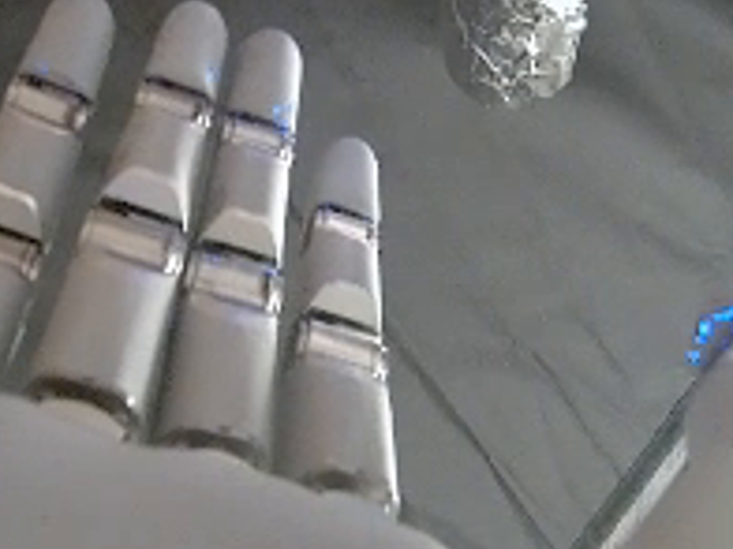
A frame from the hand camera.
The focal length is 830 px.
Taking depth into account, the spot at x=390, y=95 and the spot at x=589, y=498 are 420 millimetres apart.
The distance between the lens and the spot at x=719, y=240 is 894 millimetres.
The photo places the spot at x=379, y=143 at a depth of 679 millimetres.
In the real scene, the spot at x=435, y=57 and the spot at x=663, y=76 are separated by 269 millimetres, point to point.
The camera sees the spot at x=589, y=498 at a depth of 837 millimetres.
